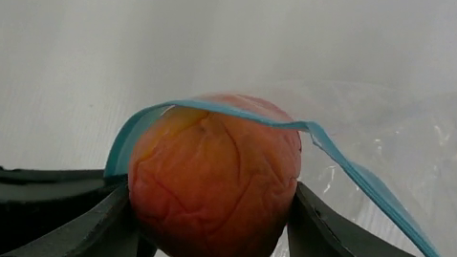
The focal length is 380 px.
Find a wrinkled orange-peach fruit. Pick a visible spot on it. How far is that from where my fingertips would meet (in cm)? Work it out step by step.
Where the fingertips would meet: pixel (215, 188), depth ≈ 14.9 cm
Wrinkled orange-peach fruit: pixel (212, 177), depth ≈ 11.0 cm
Ahead = object depth - fingertip depth = 11.0 - 14.9 = -3.9 cm
Right of the fingertips ≈ 0.0 cm
Down from the fingertips ≈ -0.9 cm
Distance = √(ahead² + right² + down²) = √((-3.9)² + 0.0² + (-0.9)²) = 4.0 cm
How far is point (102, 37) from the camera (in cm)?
33.4
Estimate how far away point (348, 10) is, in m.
0.303
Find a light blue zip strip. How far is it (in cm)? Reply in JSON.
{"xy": [374, 187], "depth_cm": 29.3}
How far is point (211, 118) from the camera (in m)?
0.119
